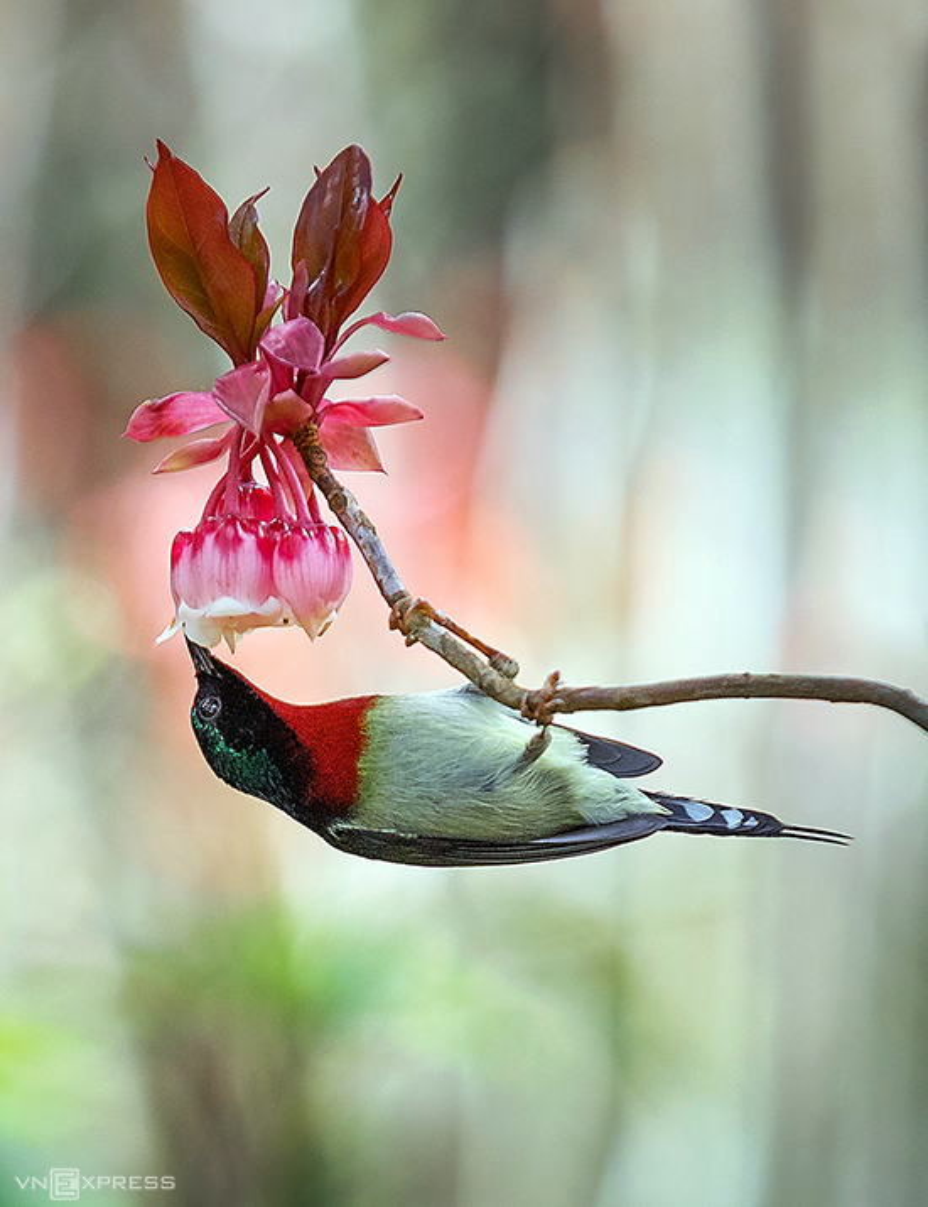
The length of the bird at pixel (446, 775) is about 114 millimeters.
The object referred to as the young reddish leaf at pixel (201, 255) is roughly 33 millimeters long.
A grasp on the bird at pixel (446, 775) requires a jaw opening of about 30 millimeters.
